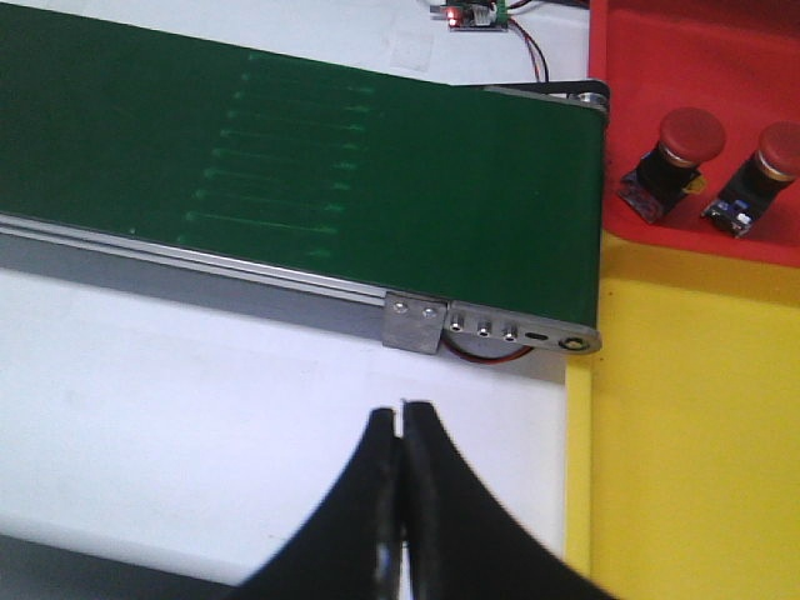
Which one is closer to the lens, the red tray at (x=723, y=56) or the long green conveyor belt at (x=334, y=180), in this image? Comparing how far the red tray at (x=723, y=56) and the long green conveyor belt at (x=334, y=180) are from the camera, the nearer is the long green conveyor belt.
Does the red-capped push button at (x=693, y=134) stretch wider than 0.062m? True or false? false
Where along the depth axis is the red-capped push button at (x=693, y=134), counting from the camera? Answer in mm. The depth of the red-capped push button at (x=693, y=134) is 364mm.
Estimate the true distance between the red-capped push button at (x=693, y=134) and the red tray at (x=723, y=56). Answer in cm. The straight-line distance between the red-capped push button at (x=693, y=134) and the red tray at (x=723, y=56) is 19.1cm.
